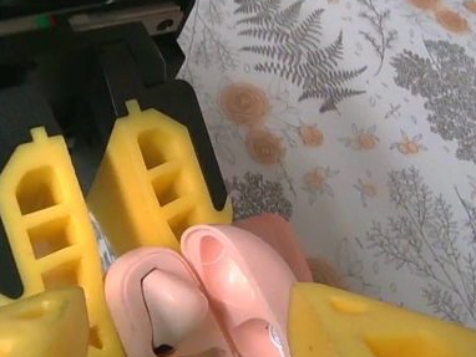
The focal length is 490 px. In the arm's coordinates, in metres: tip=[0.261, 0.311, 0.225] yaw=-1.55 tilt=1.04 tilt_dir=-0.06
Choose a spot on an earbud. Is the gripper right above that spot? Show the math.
Earbud: at (175, 302)
Where the gripper would land: (178, 327)
Gap right in the picture ≈ -0.001 m
Gap up in the picture ≈ 0.005 m
Picture right, in the arm's axes = (cos(yaw), sin(yaw)) = (cos(-1.55), sin(-1.55)) = (0.021, -1.000)
Picture up, in the arm's axes = (-sin(yaw), cos(yaw)) = (1.000, 0.021)
Move = gap right · picture right + gap up · picture up = -0.001 · (0.021, -1.000) + 0.005 · (1.000, 0.021) = (0.005, 0.001) m
Target = tip + move = (0.261, 0.311) + (0.005, 0.001) = (0.266, 0.312) m
Distance to move = √(0.005² + 0.001²) = 0.005 m
Lined up (within 0.02 m)? 0.005 < 0.02, so yes
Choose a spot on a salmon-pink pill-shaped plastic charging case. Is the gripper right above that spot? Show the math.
Salmon-pink pill-shaped plastic charging case: at (199, 315)
Where the gripper would land: (178, 327)
Gap right in the picture ≈ 0.005 m
Gap up in the picture ≈ 0.003 m
Picture right, in the arm's axes = (cos(yaw), sin(yaw)) = (cos(-1.55), sin(-1.55)) = (0.021, -1.000)
Picture up, in the arm's axes = (-sin(yaw), cos(yaw)) = (1.000, 0.021)
Move = gap right · picture right + gap up · picture up = 0.005 · (0.021, -1.000) + 0.003 · (1.000, 0.021) = (0.003, -0.005) m
Target = tip + move = (0.261, 0.311) + (0.003, -0.005) = (0.264, 0.306) m
Distance to move = √(0.003² + (-0.005)²) = 0.006 m
Lined up (within 0.02 m)? 0.006 < 0.02, so yes
